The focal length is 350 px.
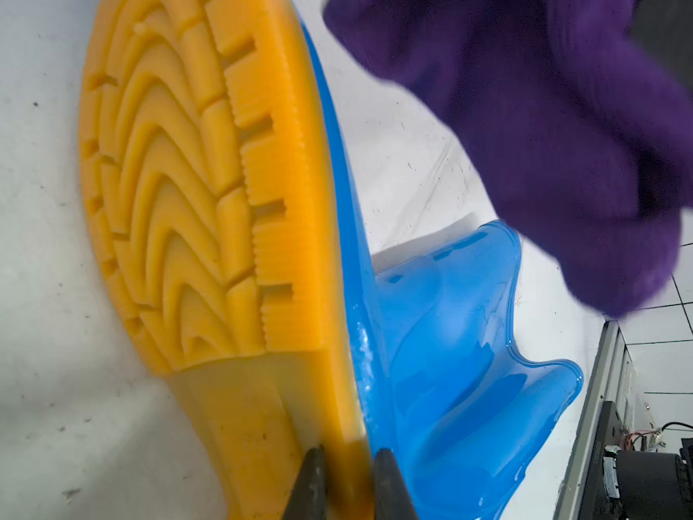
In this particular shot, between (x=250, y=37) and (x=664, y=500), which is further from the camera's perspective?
(x=664, y=500)

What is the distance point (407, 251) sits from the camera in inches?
8.88

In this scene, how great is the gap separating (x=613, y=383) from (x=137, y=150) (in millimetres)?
582

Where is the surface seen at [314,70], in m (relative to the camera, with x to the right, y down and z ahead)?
(-0.007, -0.040, 0.080)

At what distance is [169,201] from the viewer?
84mm

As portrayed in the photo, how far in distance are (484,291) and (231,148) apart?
0.239 metres

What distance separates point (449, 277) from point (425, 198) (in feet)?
0.184

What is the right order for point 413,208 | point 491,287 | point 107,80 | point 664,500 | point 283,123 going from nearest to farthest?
1. point 283,123
2. point 107,80
3. point 413,208
4. point 491,287
5. point 664,500

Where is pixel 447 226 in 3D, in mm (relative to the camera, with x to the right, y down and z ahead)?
(76, -23, 270)

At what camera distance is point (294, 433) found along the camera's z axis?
86 mm

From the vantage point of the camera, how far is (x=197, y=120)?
0.077 meters

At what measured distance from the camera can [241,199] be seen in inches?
2.92

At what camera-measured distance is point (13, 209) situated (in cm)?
9.4

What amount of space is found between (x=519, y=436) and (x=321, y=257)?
23.0 centimetres

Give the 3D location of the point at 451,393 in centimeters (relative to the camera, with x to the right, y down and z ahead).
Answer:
(6.6, 8.0, 22.6)

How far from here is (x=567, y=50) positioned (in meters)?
0.086

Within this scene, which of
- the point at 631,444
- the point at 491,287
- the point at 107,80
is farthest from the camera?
the point at 631,444

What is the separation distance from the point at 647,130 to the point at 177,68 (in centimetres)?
11.2

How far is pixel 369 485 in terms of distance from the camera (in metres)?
0.083

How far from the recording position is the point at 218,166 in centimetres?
7.5

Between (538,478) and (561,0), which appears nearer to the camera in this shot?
(561,0)

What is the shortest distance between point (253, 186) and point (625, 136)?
0.091 metres
